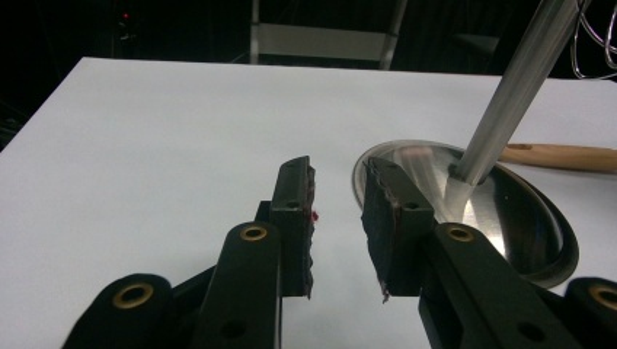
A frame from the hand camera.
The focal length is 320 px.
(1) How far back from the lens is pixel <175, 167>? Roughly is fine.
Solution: 8 in.
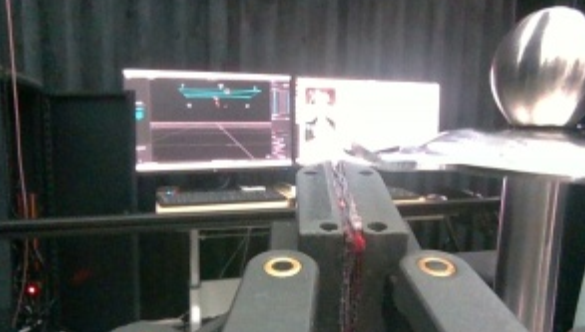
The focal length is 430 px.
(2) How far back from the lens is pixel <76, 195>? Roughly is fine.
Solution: 66 in.
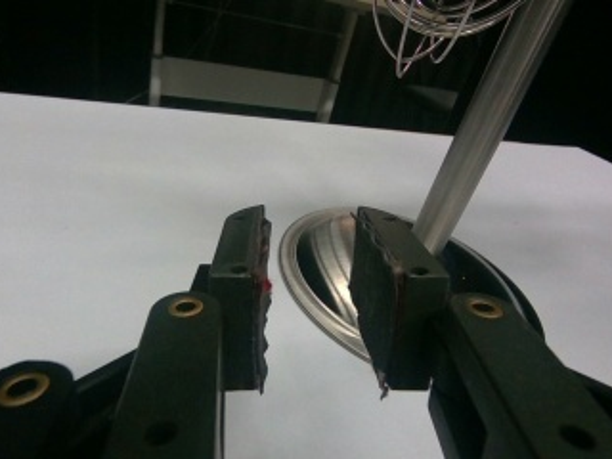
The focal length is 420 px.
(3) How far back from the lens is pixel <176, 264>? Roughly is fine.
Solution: 8 in.
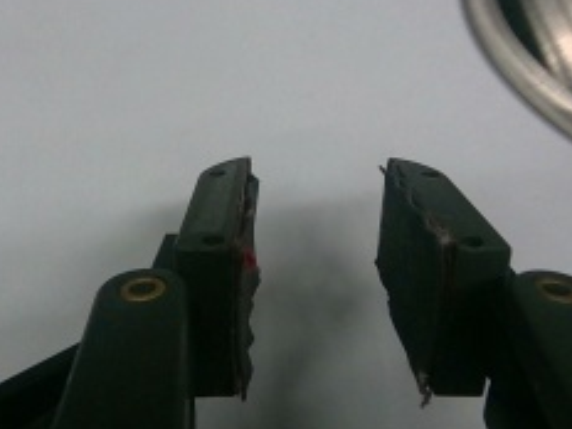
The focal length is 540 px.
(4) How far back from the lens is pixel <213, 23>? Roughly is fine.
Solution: 6 in.
